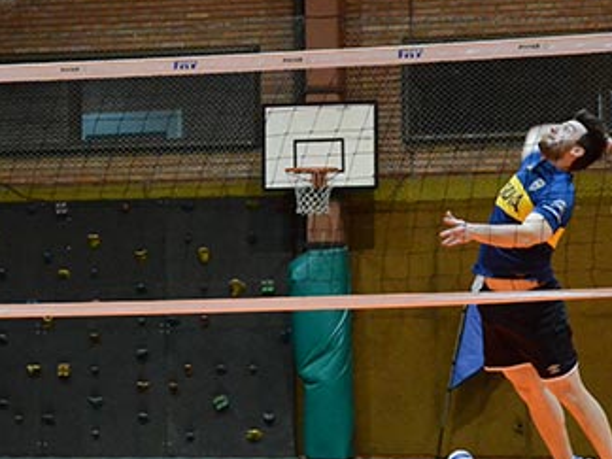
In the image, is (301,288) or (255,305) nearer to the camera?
(255,305)

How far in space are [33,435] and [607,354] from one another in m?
7.08

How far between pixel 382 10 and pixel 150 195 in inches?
143

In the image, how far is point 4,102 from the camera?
808 inches

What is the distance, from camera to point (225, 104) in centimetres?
2031

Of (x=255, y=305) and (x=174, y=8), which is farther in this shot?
(x=174, y=8)

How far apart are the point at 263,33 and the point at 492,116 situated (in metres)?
3.01

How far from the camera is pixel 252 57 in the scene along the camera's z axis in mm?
10180

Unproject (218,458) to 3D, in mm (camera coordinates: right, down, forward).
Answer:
(-1079, 2810, 20518)

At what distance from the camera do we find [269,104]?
65.2ft

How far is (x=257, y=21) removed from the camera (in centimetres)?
2060

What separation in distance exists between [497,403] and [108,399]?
475 cm

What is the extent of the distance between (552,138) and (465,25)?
36.6ft

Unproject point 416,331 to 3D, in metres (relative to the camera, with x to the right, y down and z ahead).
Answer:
(1.32, 1.22, 20.21)

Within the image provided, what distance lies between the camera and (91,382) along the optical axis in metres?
20.7

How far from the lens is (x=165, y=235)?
2044 cm

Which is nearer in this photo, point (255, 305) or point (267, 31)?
point (255, 305)

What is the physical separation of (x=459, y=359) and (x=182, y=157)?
4155 millimetres

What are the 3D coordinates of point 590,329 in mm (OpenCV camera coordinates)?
(3295, 1164, 19726)

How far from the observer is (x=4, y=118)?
2059 centimetres

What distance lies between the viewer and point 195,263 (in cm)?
2043
